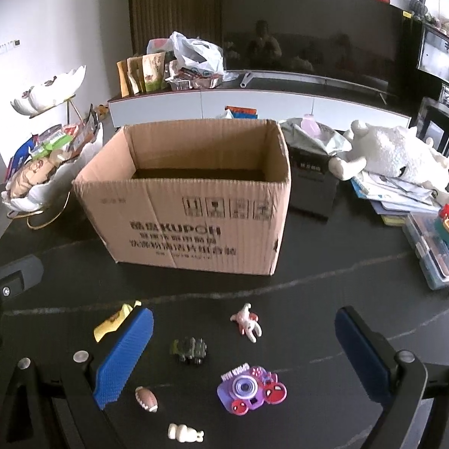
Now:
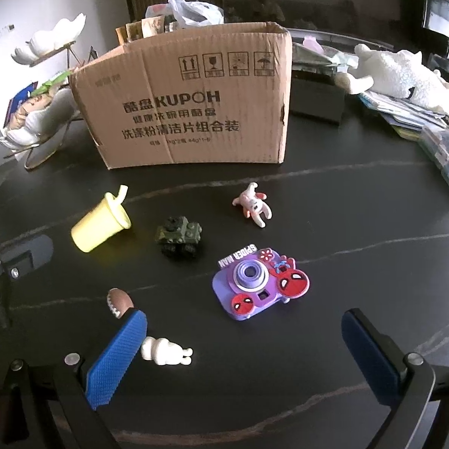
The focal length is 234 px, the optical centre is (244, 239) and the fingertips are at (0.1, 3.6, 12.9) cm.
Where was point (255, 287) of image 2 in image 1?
[248, 395]
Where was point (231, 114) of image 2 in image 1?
[230, 244]
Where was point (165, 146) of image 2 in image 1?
[169, 256]
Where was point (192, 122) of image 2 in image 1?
[194, 246]
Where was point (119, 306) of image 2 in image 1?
[146, 402]
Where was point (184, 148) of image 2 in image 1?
[186, 260]
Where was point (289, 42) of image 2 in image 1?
[288, 191]
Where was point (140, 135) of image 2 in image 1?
[147, 246]
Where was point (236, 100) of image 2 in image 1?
[235, 235]
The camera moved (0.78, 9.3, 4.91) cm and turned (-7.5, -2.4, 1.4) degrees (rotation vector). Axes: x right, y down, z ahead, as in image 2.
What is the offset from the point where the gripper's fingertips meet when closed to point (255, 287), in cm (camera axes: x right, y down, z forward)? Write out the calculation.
In image 1: (248, 395)
Lens distortion: too large to triangulate
Estimated depth ≈ 15.7 cm
Right of the camera = (x − centre x) × depth / focal length = (255 − 244) × 15.7 / 234 = 0.7 cm
Down from the camera = (y − centre y) × depth / focal length = (287 − 239) × 15.7 / 234 = 3.2 cm
Offset = (right, down, depth) − fingertips = (0.7, 3.2, 15.7) − (0.1, 3.6, 12.9) = (0.6, -0.4, 2.8) cm
Is that point where the fingertips would close? no
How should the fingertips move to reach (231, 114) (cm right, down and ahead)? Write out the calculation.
In image 1: (230, 244)
Lens distortion: too large to triangulate
Estimated depth ≈ 20.3 cm
Right of the camera ≈ -1.3 cm
Down from the camera ≈ -12.0 cm
Offset = (right, down, depth) − fingertips = (-1.3, -12.0, 20.3) − (0.1, 3.6, 12.9) = (-1.4, -15.6, 7.4) cm
Is that point where the fingertips would close? no
